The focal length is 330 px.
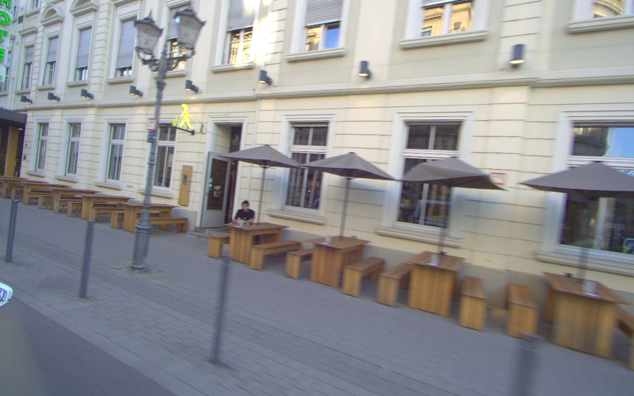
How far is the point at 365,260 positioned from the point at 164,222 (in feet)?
19.4

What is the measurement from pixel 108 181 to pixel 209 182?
19.3 ft

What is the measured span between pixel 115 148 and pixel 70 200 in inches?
101

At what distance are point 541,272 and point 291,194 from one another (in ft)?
19.2

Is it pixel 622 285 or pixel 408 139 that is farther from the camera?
pixel 408 139

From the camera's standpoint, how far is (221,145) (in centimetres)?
1026

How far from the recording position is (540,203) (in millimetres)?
5826

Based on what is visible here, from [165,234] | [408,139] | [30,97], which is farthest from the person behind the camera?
[30,97]

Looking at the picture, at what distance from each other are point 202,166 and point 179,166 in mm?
1048

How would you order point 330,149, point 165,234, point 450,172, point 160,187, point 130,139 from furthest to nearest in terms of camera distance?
point 160,187 > point 130,139 > point 165,234 > point 330,149 > point 450,172

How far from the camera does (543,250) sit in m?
5.77

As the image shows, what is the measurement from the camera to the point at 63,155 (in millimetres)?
14102

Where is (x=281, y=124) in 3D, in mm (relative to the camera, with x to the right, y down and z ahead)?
(-956, -2066, 8505)

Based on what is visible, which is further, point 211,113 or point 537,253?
point 211,113

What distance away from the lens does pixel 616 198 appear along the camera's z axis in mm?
4931

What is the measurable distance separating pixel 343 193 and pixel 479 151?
2909 mm

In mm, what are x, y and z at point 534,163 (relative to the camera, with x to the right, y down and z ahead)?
(3899, -753, 5891)

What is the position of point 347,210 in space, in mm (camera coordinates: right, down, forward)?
(641, 74, 7285)

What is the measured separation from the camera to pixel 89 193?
12085 mm

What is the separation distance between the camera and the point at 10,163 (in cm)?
1756

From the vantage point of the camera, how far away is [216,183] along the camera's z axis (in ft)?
33.8

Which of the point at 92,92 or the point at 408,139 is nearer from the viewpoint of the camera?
the point at 408,139

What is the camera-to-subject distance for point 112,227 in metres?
9.40
